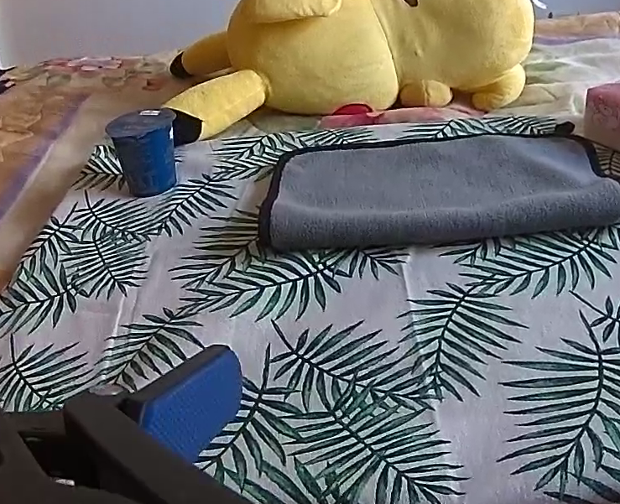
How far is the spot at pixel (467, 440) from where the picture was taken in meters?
0.304 m

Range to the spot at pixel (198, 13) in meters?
1.725 m

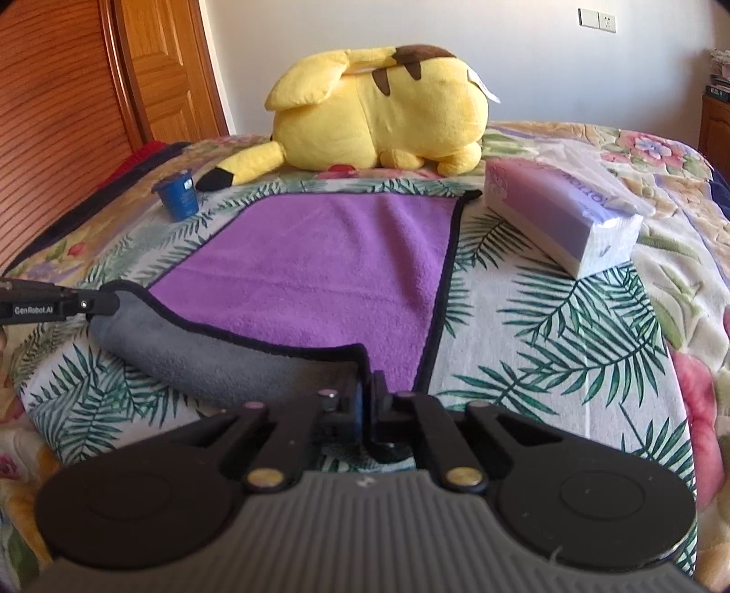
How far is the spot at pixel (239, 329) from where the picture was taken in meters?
0.238 m

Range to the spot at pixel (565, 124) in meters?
0.608 m

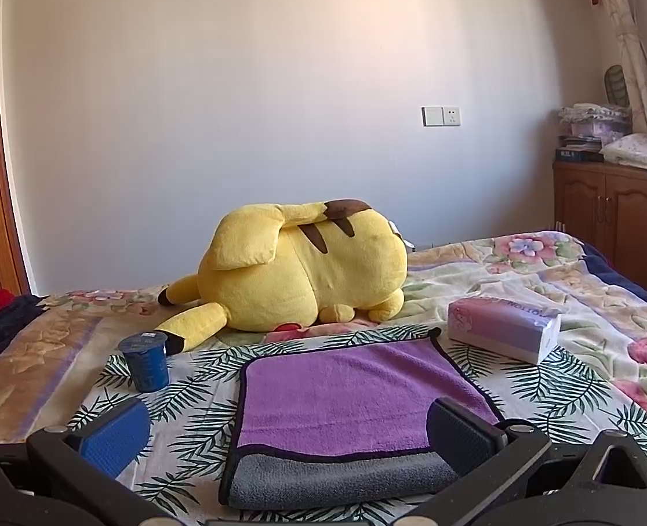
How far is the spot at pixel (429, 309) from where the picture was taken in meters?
0.792 m

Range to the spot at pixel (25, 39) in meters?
1.425 m

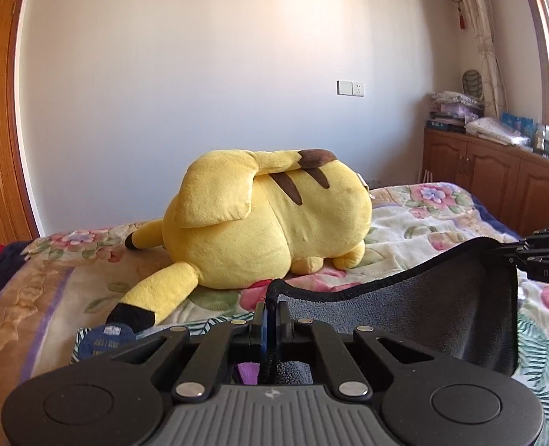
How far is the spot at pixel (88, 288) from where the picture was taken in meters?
0.419 m

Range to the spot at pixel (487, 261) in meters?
0.211 m

